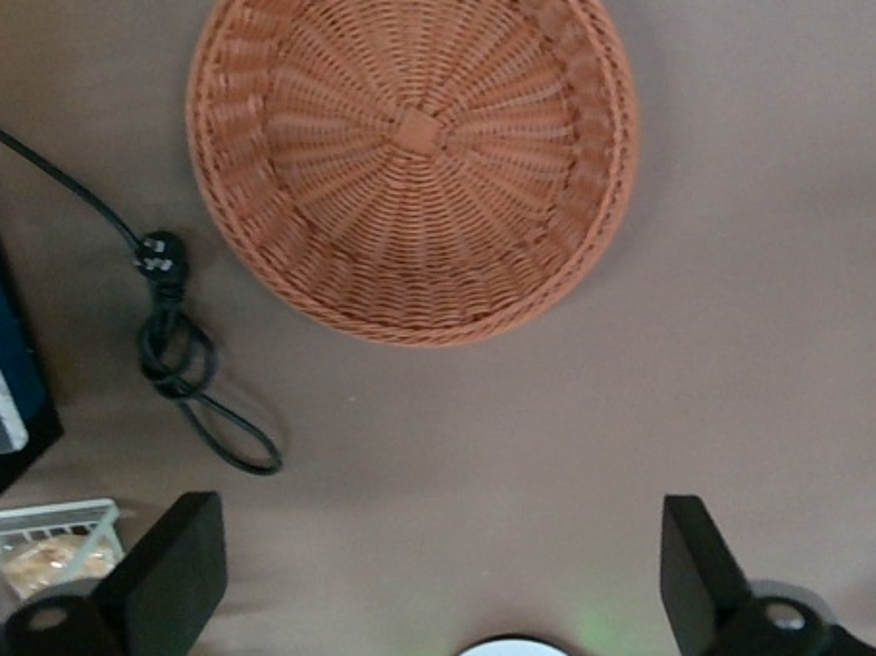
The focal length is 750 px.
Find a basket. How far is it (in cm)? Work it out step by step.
Position in the image: (411, 108)
Opposite edges: (189, 122), (636, 122)
Apparent size = 636 - 189 = 447 px
Real size ≈ 28.8 cm
Distance = focal length × real size / apparent size = 750 × 28.8 / 447 = 48.3 cm
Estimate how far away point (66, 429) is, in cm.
63.7
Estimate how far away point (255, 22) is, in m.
0.48
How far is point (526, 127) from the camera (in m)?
0.52
